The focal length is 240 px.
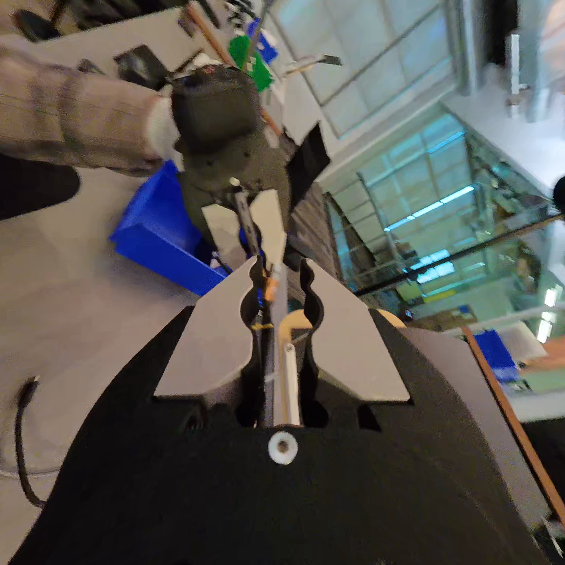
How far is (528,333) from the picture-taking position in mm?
1170

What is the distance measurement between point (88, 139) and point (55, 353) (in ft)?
0.81

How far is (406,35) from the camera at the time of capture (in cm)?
374.5

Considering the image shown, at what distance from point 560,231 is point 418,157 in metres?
3.10

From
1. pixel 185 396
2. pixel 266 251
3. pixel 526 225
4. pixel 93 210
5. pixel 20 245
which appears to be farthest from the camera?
pixel 526 225

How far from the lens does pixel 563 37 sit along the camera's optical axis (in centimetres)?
221.6

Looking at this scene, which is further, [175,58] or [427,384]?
[175,58]

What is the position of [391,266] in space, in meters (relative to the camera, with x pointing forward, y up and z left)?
(4.743, 0.306, -2.175)

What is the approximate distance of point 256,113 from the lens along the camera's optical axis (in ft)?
0.40

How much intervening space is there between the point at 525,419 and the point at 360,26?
572.9 cm

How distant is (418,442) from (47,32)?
7.240 ft

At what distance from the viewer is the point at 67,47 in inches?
21.01

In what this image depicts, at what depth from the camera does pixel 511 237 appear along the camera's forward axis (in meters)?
1.43

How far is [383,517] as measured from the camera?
1.60 inches

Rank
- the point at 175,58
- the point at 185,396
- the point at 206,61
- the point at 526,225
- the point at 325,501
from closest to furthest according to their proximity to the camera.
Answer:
1. the point at 325,501
2. the point at 185,396
3. the point at 175,58
4. the point at 206,61
5. the point at 526,225

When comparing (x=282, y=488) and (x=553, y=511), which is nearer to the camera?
(x=282, y=488)

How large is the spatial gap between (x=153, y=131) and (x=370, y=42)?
17.451 ft

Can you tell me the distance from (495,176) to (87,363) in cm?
597.4

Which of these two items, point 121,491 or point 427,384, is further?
point 427,384

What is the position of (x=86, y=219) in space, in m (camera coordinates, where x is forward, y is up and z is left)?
(0.378, 0.099, 0.309)

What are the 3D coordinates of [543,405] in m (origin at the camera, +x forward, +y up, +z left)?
(2.601, -1.347, -2.845)

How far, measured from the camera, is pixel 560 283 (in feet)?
9.83

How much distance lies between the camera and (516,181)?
360.0 cm
